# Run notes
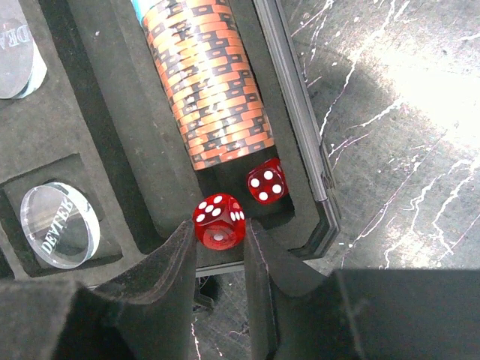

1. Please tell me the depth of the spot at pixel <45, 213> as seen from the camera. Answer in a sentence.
It's roughly 20.3 centimeters from the lens.
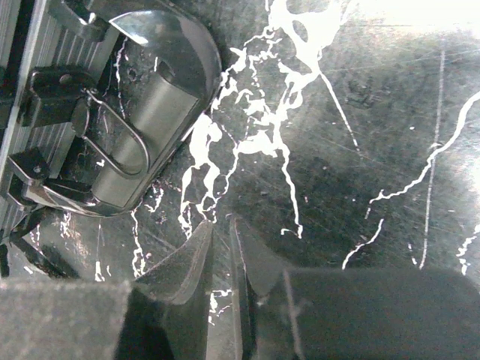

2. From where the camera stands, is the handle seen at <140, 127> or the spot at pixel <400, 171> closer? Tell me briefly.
The spot at pixel <400, 171>.
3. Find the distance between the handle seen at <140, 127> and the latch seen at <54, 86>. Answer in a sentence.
It's about 4.2 centimeters.
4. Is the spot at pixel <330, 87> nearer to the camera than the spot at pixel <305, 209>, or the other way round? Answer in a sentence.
The spot at pixel <330, 87> is in front.
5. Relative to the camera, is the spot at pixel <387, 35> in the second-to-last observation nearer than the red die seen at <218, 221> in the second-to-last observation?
No
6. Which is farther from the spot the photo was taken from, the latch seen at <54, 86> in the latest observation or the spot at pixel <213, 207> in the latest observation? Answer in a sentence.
I think the spot at pixel <213, 207> in the latest observation.
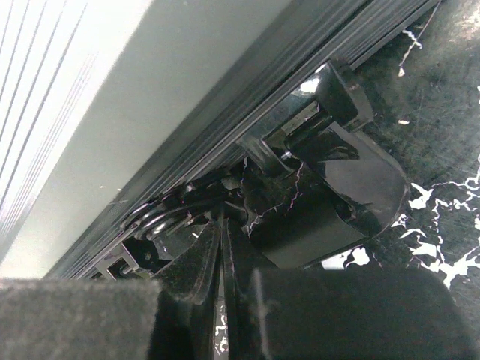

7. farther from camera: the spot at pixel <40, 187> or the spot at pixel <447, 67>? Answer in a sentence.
The spot at pixel <447, 67> is deeper.
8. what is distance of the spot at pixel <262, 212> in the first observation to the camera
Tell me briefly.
Maybe 17.0 centimeters.
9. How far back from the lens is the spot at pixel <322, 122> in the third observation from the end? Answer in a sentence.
I'd estimate 18.6 centimeters.
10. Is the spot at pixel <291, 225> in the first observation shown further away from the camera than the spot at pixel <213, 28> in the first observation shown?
Yes
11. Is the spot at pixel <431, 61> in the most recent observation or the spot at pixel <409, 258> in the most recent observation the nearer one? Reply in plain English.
Closer: the spot at pixel <431, 61> in the most recent observation
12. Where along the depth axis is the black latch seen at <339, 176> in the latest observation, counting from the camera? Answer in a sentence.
That's 10.4 centimeters.
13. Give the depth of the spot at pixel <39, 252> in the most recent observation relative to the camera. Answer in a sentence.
Its depth is about 10.5 centimeters.
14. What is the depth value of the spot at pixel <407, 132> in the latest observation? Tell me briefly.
About 12.3 centimeters.
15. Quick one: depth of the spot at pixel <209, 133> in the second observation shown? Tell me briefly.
Maybe 16.1 centimeters.
